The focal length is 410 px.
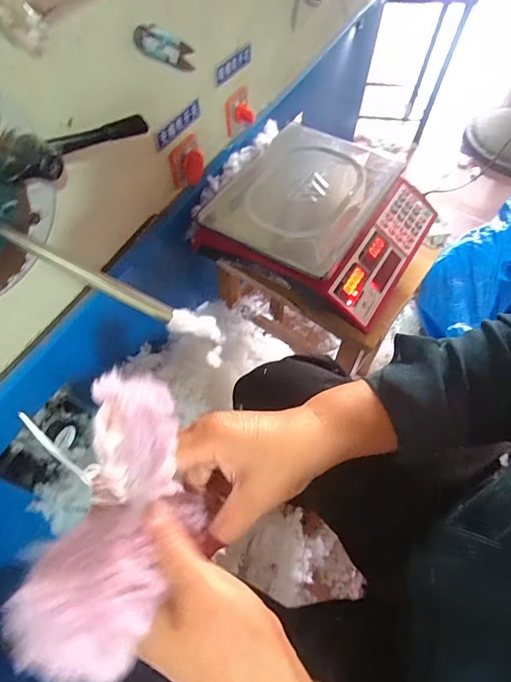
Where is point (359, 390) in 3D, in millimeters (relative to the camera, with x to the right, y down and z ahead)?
(78, 37, 309)

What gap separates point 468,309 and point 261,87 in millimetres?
713

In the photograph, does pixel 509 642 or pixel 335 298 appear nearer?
pixel 509 642

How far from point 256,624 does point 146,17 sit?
553 millimetres

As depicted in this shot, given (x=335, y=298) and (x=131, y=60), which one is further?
(x=335, y=298)

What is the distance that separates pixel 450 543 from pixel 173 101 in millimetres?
568

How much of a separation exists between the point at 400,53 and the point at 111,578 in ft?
5.817

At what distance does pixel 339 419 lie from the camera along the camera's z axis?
11.55 inches

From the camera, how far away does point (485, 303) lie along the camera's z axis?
1045 mm

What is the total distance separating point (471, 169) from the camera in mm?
1492

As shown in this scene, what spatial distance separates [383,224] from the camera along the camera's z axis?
66.9cm

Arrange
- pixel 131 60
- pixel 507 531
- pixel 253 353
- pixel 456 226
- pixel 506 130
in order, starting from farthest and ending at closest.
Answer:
pixel 506 130, pixel 456 226, pixel 253 353, pixel 131 60, pixel 507 531

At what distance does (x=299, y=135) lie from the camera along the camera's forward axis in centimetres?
72.1

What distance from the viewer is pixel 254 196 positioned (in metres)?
0.646

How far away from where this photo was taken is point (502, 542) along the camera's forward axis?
0.699 ft

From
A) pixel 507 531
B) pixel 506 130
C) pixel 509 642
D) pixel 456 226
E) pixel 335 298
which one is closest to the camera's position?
pixel 509 642

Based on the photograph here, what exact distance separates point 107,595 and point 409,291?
0.625m

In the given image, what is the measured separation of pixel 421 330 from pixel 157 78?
0.923 m

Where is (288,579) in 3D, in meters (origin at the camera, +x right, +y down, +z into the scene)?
(0.064, 0.463, 0.799)

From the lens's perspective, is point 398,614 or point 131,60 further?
point 131,60

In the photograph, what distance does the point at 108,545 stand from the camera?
8.50 inches

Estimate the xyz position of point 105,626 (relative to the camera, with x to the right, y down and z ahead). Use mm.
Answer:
(-66, 125, 181)

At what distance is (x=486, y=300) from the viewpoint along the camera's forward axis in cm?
104.9
